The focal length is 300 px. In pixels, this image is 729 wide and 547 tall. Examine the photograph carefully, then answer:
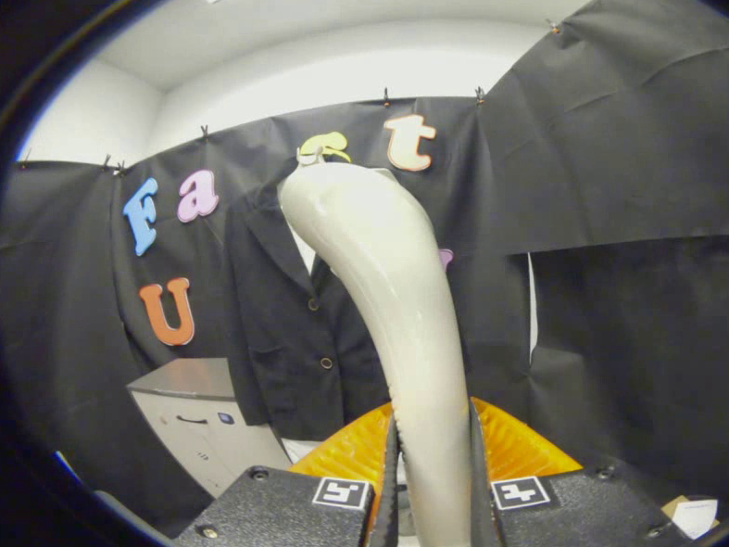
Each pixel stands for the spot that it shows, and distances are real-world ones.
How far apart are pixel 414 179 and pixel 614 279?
0.810m

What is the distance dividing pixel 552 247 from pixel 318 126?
103.1 cm

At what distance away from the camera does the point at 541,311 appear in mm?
937

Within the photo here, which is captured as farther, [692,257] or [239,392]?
[239,392]

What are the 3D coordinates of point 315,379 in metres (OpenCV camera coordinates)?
(-0.107, 0.236, 0.555)

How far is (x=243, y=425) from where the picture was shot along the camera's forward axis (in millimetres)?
580

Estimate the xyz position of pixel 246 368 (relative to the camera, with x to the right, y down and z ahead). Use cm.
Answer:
(-26.6, 22.4, 57.8)

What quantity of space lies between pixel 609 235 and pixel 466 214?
0.675m

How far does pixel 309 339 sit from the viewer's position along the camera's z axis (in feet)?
1.868

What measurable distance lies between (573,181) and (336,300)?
0.602 metres

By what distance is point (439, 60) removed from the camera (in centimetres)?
111.8

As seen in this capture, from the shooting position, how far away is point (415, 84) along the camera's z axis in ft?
3.604

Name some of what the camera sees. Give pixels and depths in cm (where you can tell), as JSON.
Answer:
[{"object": "dark jacket", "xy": [292, 317], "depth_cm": 57.8}, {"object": "black cloth wall", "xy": [672, 177], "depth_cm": 26.8}, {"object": "pale cabinet", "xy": [200, 418]}, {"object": "garment steamer", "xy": [394, 298]}]

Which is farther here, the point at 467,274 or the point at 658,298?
the point at 467,274

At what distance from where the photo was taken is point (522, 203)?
2.553ft

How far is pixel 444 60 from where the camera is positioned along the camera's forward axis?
3.655 ft

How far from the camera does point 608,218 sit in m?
0.443

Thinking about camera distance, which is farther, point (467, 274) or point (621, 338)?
point (467, 274)
